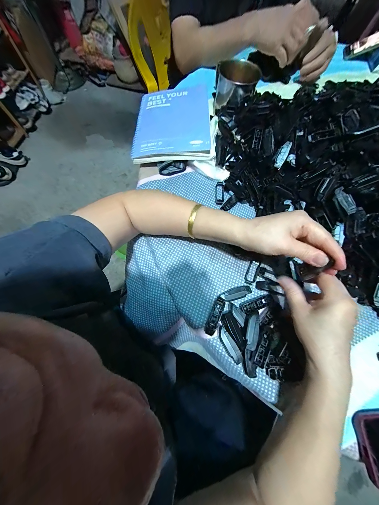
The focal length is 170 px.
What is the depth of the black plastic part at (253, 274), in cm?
31.1
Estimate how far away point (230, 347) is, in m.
0.25
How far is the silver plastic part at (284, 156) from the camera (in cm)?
33.1
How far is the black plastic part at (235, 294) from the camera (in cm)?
29.1
